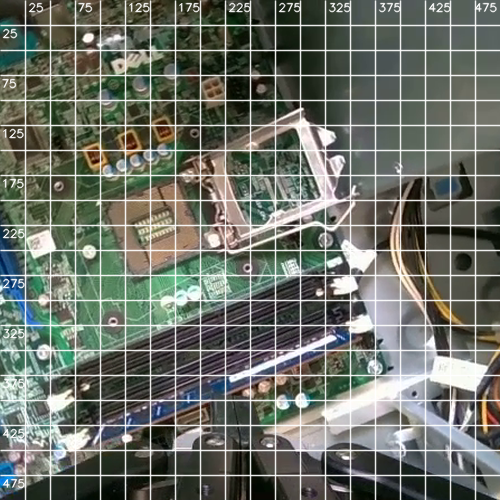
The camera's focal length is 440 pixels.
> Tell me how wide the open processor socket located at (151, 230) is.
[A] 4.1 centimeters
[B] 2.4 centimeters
A
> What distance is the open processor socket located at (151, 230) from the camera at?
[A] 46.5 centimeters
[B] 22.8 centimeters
B
